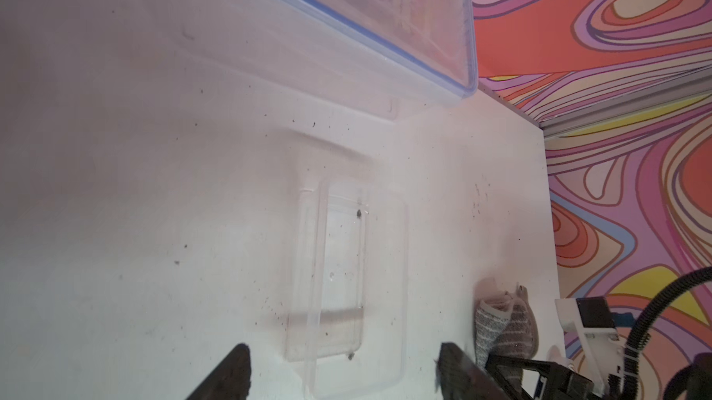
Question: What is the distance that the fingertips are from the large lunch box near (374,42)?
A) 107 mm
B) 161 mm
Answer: B

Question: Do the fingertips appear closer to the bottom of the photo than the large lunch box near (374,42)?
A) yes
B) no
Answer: A

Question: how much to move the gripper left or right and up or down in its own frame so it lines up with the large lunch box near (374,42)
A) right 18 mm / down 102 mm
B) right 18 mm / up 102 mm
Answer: B

